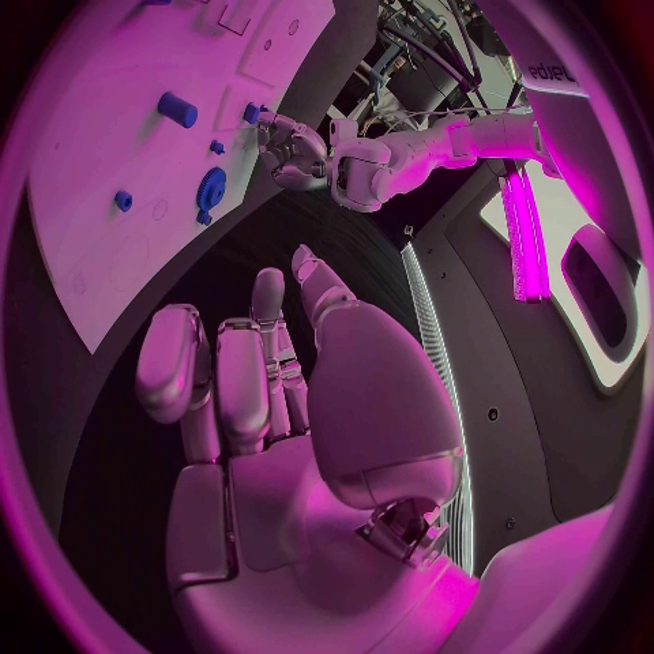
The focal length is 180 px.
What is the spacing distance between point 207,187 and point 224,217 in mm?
167

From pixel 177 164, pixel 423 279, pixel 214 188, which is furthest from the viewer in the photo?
pixel 423 279

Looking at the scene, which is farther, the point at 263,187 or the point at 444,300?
the point at 444,300

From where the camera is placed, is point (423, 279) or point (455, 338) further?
point (423, 279)

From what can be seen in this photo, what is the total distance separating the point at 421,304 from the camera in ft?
6.61

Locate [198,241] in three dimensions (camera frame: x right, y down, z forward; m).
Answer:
(-0.253, -0.140, 0.311)

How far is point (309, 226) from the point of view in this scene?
4.695 feet

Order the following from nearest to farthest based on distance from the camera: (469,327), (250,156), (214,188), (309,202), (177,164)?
(177,164), (214,188), (250,156), (469,327), (309,202)

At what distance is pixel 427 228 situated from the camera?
8.101 ft

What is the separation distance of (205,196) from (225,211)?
0.13 meters

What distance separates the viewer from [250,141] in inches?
9.85

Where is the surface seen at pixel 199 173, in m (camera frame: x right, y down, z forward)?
(-0.172, -0.173, 0.189)

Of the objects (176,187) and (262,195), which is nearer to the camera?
(176,187)

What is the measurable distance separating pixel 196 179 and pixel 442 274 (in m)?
2.33

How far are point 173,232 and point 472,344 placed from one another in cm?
182.3

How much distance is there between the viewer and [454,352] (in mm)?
1378

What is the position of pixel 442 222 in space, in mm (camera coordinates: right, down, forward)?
(1751, -1219, 2173)

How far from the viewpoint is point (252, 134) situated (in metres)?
0.24

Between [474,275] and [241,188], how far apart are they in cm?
202.4

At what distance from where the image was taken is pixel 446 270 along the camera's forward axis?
5.987 feet

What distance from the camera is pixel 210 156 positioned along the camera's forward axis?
18.6 cm

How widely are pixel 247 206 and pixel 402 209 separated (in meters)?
2.80

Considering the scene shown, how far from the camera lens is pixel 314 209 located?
5.345 feet
